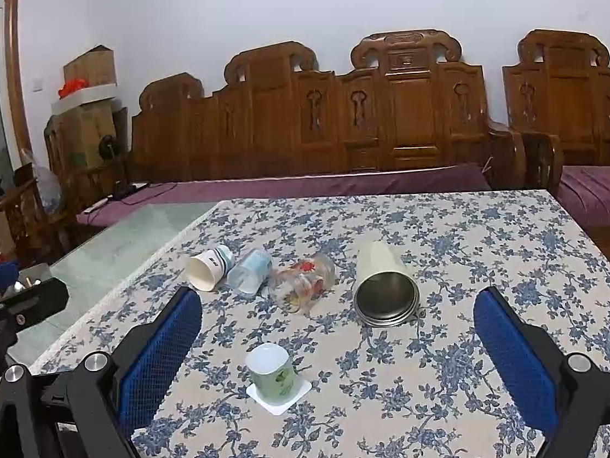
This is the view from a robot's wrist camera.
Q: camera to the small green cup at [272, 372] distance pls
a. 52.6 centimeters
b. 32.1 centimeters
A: b
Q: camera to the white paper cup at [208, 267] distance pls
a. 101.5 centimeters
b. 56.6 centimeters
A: b
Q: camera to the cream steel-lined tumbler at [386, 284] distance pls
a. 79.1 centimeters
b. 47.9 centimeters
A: b
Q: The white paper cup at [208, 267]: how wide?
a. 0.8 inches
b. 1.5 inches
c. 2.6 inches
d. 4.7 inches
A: c
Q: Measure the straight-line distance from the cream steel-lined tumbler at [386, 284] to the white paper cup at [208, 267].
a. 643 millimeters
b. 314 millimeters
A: b
